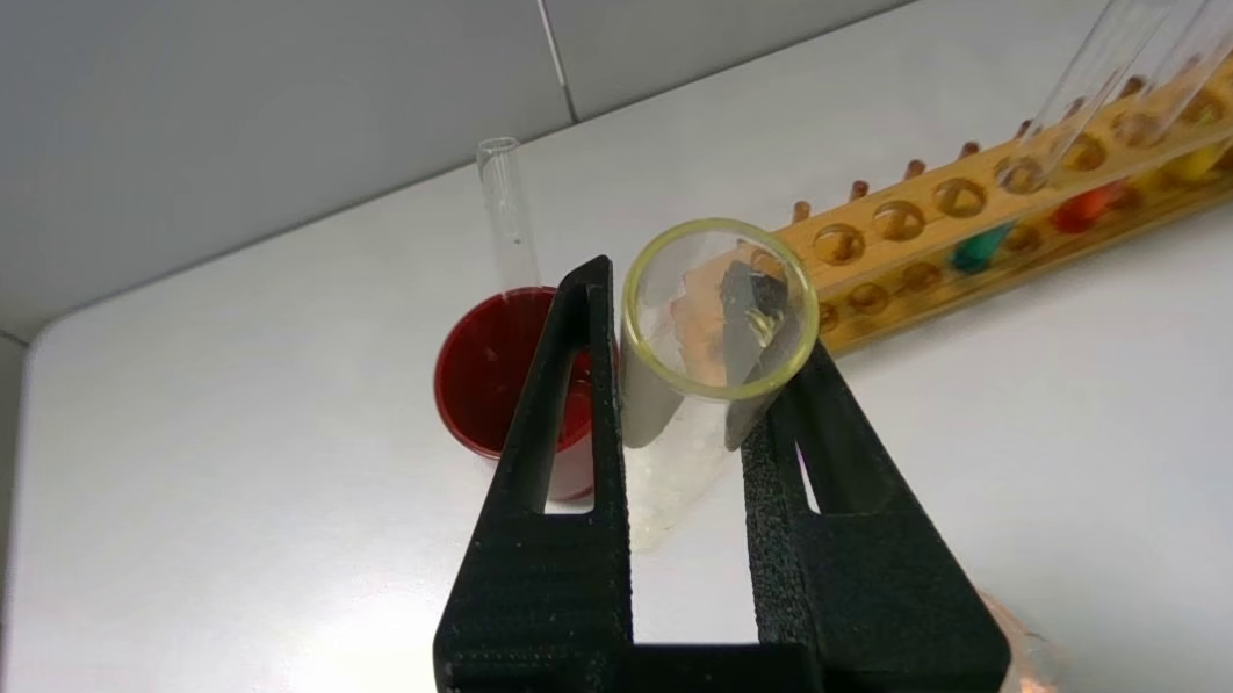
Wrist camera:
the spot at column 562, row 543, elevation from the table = 30.1 centimetres
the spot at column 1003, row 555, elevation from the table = 0.0 centimetres
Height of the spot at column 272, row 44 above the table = 13.3 centimetres
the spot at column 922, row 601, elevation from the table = 30.1 centimetres
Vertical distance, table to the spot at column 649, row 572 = 0.0 centimetres
